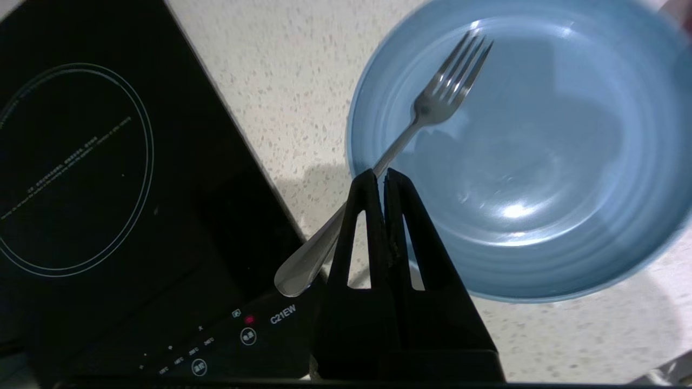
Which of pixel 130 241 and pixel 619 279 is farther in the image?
pixel 130 241

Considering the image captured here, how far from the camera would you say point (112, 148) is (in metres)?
0.28

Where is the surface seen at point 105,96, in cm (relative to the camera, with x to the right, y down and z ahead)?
(-19.9, -8.6, 29.1)

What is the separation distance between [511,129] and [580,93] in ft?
0.15

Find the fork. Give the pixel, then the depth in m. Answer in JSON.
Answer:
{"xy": [433, 102], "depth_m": 0.225}

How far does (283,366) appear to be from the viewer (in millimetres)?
238

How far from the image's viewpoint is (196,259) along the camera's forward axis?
0.26 m

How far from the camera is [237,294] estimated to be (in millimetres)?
249

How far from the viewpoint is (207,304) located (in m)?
0.25

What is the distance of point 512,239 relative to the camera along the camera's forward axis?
214 millimetres

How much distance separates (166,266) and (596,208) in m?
0.29

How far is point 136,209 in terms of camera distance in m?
0.27

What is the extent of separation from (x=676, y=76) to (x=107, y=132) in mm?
387

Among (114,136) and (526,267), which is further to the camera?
(114,136)

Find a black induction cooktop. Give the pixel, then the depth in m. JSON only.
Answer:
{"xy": [107, 189], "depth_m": 0.280}

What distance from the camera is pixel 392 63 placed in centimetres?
22.7

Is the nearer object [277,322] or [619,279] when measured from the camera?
[619,279]

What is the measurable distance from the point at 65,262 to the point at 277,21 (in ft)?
0.85

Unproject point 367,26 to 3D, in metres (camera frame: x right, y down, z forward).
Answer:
(0.017, -0.127, 0.256)

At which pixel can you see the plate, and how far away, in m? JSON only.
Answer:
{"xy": [540, 161], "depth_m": 0.214}
